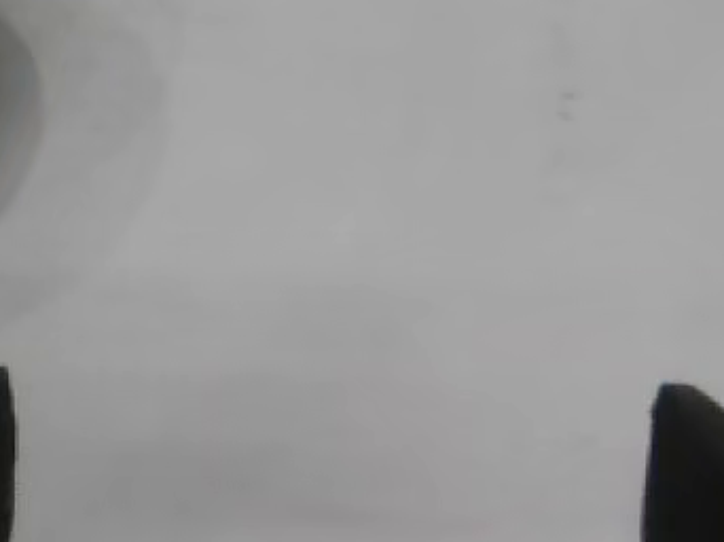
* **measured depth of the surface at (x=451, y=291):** 40 cm
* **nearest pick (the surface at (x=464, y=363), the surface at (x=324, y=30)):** the surface at (x=464, y=363)
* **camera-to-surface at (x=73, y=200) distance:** 43 cm
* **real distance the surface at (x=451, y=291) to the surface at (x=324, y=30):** 15 cm
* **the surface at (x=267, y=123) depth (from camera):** 46 cm
